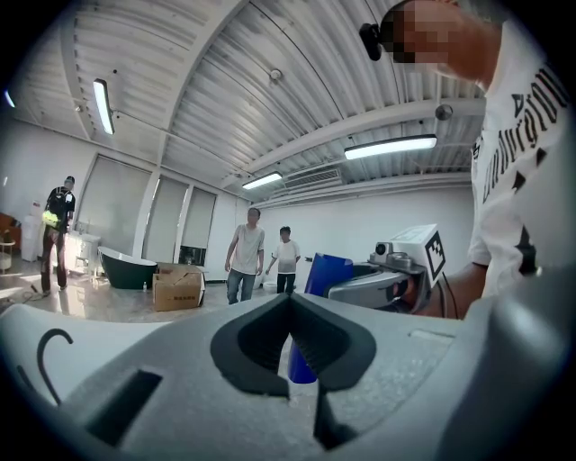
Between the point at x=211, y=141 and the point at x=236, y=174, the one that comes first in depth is the point at x=211, y=141.
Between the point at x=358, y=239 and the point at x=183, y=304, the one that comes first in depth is the point at x=183, y=304.
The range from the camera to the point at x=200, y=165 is 9.3 feet.
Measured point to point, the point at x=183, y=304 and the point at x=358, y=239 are 11.8 feet apart.
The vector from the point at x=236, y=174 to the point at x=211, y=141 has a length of 2.6 feet.
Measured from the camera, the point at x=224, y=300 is 8.5 feet away.
